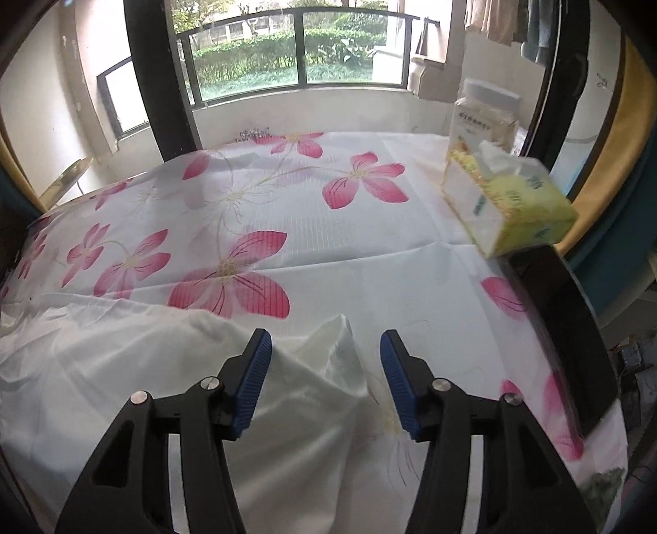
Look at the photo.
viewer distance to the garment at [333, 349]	13.4 cm.
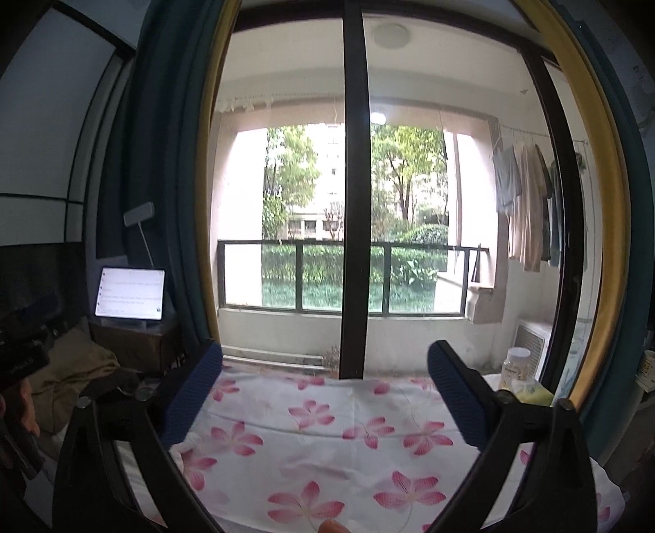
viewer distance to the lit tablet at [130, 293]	57.4 cm.
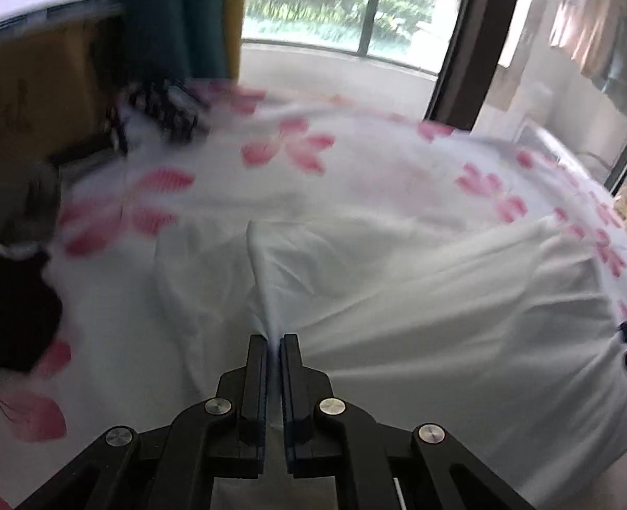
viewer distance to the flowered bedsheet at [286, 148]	28.5 cm.
